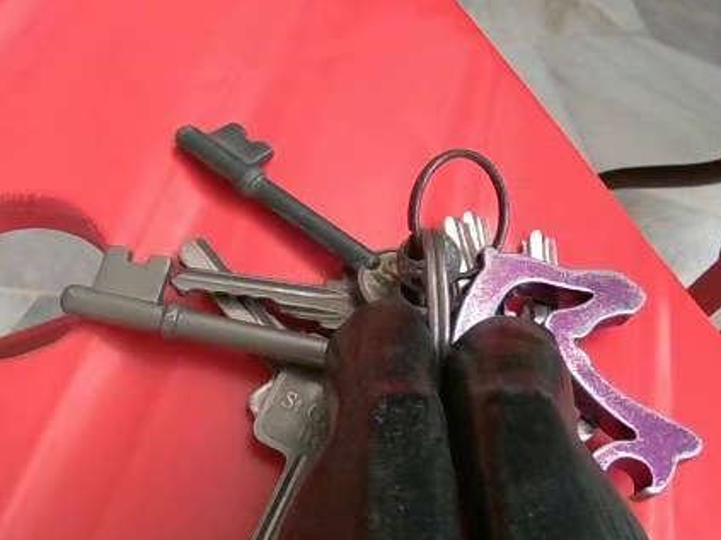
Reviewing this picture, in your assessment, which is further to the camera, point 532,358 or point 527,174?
point 527,174

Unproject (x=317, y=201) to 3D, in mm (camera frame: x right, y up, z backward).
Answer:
(-9, 14, -147)

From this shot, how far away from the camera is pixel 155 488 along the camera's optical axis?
106 millimetres

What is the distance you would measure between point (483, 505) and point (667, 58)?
3.659 feet

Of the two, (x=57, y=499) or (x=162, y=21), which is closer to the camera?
(x=57, y=499)

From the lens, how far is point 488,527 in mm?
61

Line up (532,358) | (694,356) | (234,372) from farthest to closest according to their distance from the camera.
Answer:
1. (694,356)
2. (234,372)
3. (532,358)

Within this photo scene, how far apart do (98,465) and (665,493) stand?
0.103 metres

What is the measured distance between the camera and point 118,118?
146 millimetres

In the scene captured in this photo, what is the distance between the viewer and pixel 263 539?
10.4 centimetres

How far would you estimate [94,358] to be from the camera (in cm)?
11.5

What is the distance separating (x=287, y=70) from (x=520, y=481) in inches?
5.06

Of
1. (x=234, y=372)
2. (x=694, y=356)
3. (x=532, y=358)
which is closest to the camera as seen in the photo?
(x=532, y=358)

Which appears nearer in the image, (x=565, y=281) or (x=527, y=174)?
(x=565, y=281)

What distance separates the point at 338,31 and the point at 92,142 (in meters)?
0.071

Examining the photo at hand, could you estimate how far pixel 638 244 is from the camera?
16.6cm

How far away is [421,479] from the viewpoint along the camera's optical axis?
0.062 metres

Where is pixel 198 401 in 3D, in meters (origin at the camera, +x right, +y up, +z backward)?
(-0.027, -0.022, -0.116)

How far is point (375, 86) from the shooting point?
0.570ft

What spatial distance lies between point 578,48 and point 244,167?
3.126 ft

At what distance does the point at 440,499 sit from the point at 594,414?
76 mm

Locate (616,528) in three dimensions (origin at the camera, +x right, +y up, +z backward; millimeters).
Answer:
(23, -23, -60)

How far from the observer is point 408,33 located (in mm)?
189
